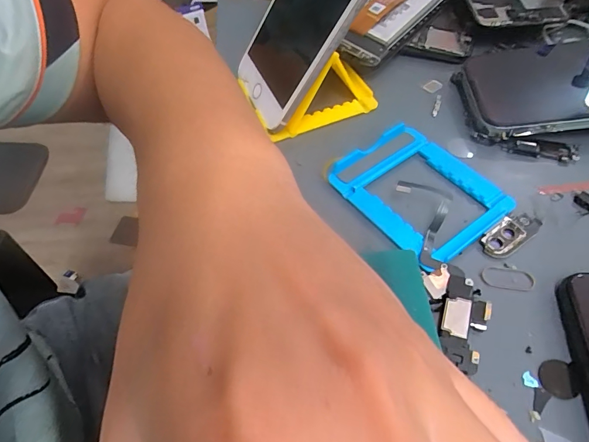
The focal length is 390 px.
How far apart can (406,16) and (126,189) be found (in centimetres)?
104.2

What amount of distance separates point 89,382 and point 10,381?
0.175 metres

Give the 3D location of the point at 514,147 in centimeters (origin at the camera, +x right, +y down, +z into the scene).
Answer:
(13.4, -4.5, 24.0)

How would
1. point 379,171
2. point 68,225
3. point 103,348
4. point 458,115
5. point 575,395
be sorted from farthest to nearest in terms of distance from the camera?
point 68,225
point 103,348
point 458,115
point 379,171
point 575,395

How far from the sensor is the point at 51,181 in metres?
1.195

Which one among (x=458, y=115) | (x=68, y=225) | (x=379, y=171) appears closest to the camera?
(x=379, y=171)

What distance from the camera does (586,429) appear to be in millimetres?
157

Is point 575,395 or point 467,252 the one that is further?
point 467,252

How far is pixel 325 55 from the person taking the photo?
8.61 inches

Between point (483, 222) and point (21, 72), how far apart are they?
268 millimetres

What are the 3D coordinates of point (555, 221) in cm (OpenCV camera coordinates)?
(14.1, 0.0, 21.3)

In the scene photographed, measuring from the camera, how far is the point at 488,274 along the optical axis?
0.197 meters

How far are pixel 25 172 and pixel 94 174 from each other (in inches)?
34.38

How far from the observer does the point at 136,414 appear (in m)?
0.097

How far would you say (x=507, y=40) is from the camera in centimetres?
29.0

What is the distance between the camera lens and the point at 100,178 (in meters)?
1.199

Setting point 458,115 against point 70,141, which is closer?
point 458,115

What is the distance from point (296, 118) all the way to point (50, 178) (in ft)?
3.940

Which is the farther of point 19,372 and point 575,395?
point 19,372

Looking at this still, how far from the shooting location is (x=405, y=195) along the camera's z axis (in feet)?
0.740

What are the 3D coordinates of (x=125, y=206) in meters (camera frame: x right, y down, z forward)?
(-0.486, -0.042, 1.130)

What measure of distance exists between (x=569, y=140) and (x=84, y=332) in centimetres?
45.9

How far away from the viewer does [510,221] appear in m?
0.210
